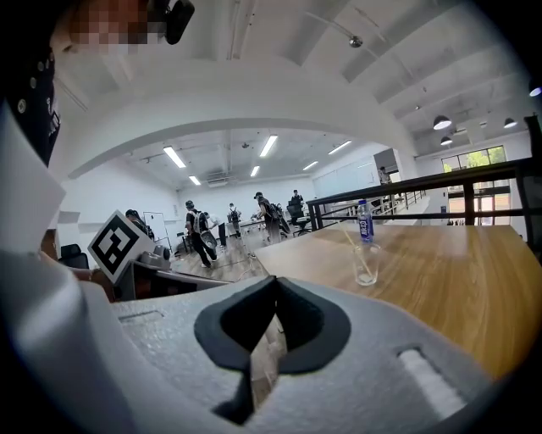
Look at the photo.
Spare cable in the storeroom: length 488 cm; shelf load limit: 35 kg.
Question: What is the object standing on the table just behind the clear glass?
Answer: A bottle with a blue label

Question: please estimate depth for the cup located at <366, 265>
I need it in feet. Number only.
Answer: 1.0

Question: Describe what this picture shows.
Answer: A wide-angle view from a gripper shows a wooden table with a few items on it, in a large white room where several people are standing in the background.

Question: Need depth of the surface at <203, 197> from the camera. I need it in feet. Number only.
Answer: 16.8

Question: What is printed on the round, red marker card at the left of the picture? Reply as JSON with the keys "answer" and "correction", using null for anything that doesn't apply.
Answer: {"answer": "a blocky black-and-white pattern", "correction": "The card is square and black and white, not round and red."}

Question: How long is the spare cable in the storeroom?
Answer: The spare cable is 488 cm long.

